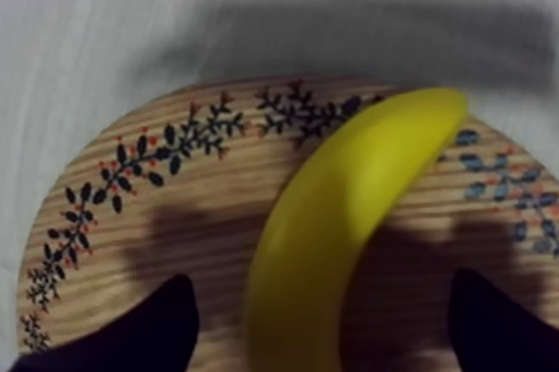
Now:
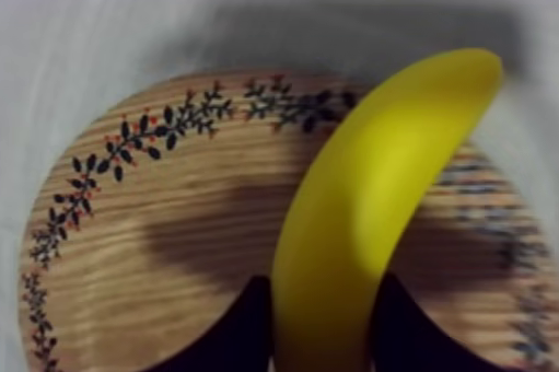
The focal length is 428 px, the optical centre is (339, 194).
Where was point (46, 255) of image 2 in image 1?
[44, 296]
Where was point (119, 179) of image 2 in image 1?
[119, 211]
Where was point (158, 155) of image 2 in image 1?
[160, 182]
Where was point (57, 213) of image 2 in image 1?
[52, 250]
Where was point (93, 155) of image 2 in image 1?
[88, 185]
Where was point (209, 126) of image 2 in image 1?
[218, 145]
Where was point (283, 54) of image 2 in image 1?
[300, 56]
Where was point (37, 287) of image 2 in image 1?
[37, 330]
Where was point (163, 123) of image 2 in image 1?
[164, 144]
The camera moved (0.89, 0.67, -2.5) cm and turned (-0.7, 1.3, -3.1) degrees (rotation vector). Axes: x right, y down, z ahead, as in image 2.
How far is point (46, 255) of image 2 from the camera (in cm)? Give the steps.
Match in image 1: (44, 296)
Lens distortion: too large to triangulate
Estimated depth ≈ 19.1 cm
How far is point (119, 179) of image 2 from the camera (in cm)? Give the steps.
Match in image 1: (119, 211)
Lens distortion: too large to triangulate
Estimated depth ≈ 18.2 cm
